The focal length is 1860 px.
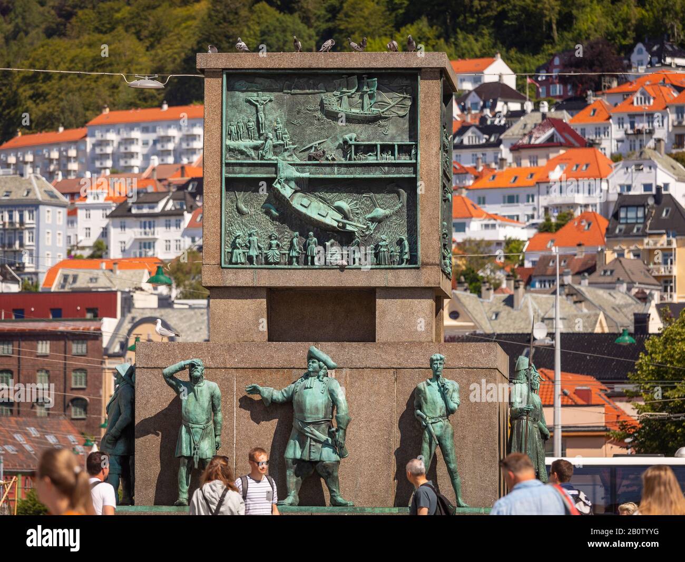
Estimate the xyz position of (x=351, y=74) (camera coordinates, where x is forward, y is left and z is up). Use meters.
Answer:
(23.77, -0.11, 2.64)

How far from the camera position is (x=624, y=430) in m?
68.5

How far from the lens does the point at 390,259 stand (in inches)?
923

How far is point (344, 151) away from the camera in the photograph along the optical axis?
930 inches

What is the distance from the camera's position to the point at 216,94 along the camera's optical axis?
936 inches

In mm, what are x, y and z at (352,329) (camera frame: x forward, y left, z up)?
(23797, -125, -626)

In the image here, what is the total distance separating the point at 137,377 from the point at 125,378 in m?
0.38

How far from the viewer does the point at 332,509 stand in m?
21.2

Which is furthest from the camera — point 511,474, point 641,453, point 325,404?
point 641,453

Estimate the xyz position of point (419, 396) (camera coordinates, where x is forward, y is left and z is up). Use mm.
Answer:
(21578, -888, -1337)

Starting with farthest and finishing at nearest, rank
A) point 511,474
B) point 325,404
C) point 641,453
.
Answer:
point 641,453 > point 325,404 > point 511,474

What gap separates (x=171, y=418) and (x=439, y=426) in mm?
3198

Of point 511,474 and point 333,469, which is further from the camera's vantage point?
point 333,469

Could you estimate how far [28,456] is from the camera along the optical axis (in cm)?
7788

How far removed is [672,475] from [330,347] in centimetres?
879

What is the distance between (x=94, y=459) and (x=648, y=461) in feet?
79.7

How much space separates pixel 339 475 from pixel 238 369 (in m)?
1.75

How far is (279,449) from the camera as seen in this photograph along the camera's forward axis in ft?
72.2

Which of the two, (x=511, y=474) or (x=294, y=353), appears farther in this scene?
(x=294, y=353)

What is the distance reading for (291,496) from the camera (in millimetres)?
21422

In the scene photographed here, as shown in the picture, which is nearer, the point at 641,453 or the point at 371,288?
the point at 371,288

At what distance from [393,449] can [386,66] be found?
505 centimetres

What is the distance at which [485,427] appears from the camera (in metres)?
21.9
